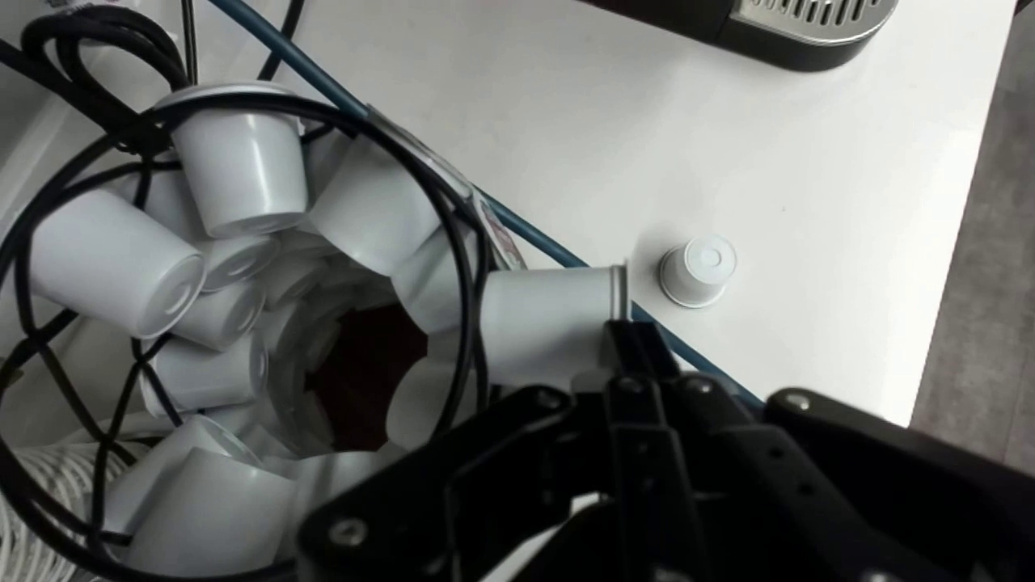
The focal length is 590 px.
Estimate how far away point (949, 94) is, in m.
0.483
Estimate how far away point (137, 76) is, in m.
0.466
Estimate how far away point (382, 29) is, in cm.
51.4
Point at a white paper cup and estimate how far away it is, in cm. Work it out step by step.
Location: (113, 267)
Endpoints: (92, 317), (140, 210)
Size in the image = √((140 − 92)² + (317 − 210)²) = 117 px
Real size ≈ 3.8 cm
Depth = focal length × real size ÷ size in the image = 590 × 3.8 ÷ 117 = 19.2 cm
